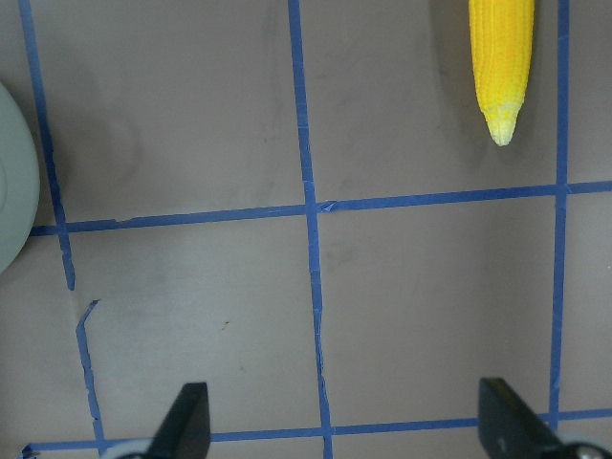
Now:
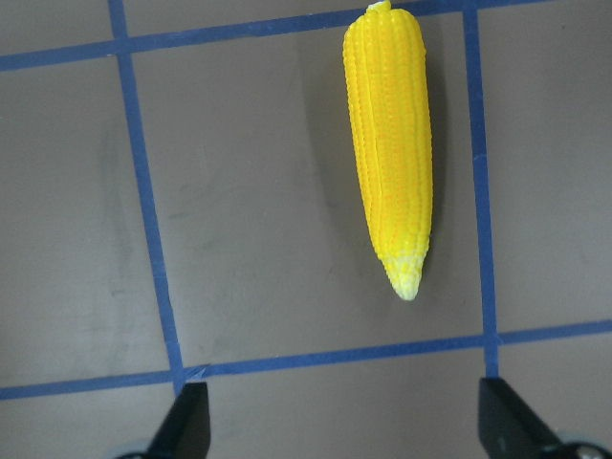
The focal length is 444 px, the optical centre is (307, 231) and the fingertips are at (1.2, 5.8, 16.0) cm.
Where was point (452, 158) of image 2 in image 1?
[542, 35]
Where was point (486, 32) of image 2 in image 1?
out of view
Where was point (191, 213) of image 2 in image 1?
[332, 75]
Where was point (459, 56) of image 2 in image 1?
out of view
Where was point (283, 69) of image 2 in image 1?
out of view
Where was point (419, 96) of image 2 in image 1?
out of view
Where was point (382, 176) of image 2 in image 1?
[496, 36]
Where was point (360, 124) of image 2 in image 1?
out of view
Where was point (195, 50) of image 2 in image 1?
out of view
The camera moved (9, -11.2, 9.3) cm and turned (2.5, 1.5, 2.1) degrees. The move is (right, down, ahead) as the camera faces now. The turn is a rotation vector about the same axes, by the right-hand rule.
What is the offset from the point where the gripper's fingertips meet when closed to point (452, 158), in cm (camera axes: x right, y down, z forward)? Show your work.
In image 1: (542, 35)
Lens distortion: small
Corrected for the turn = (542, 35) rotated by (-2.5, -1.5, -2.1) degrees = (517, 52)
Parallax in y = 52 − 158 = -106 px
Pixels from centre = 52 − 231 = -179 px
Depth = (focal length × move down − pixels from centre × move ahead) ÷ parallax = (444 × (-11.2) − (-179) × 9.3) ÷ (-106) = (-4972.8 − (-1664.7)) ÷ (-106) = -3308.1 ÷ (-106) = 31.2 cm
Right of the camera = (x − centre x) × depth ÷ focal length = (452 − 307) × 31.2 ÷ 444 = 10.2 cm
Down from the camera = (y − centre y) × depth ÷ focal length = (158 − 231) × 31.2 ÷ 444 = -5.1 cm
From the fingertips = (right, down, depth) − fingertips = (10.2, -5.1, 31.2) − (1.2, 5.8, 16.0) = (9.0, -10.9, 15.2) cm
Between the fingers? no
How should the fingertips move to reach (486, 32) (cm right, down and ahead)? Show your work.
In image 1: out of view, so can't triangulate
Estimated depth ≈ 30.0 cm
Right of the camera = (x − centre x) × depth ÷ focal length = (486 − 307) × 30.0 ÷ 444 = 12.1 cm
Down from the camera = (y − centre y) × depth ÷ focal length = (32 − 231) × 30.0 ÷ 444 = -13.4 cm
From the fingertips = (right, down, depth) − fingertips = (12.1, -13.4, 30.0) − (1.2, 5.8, 16.0) = (10.9, -19.2, 14.0) cm
Between the fingers? no
